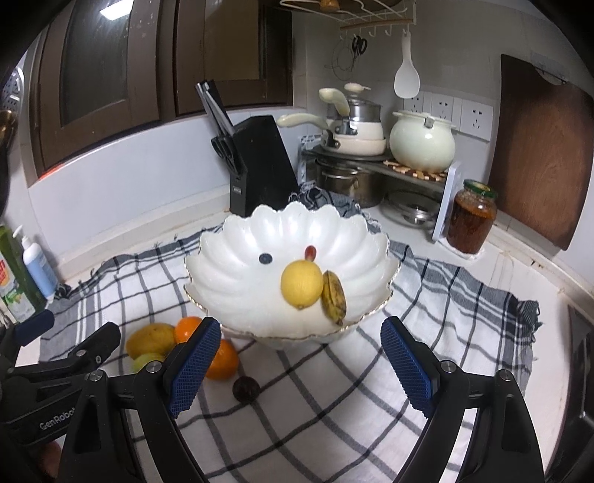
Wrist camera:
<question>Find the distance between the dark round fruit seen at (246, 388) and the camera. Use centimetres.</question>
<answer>19.6 centimetres.</answer>
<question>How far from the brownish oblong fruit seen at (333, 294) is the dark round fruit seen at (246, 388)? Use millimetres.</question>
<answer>149 millimetres.</answer>
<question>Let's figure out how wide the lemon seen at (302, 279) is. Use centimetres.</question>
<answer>5.3 centimetres.</answer>
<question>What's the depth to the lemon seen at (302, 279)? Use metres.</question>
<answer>0.274 metres.</answer>
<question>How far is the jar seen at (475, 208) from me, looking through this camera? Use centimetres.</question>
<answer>34.3 centimetres.</answer>
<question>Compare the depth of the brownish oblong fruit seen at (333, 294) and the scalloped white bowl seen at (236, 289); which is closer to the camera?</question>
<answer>The brownish oblong fruit.</answer>
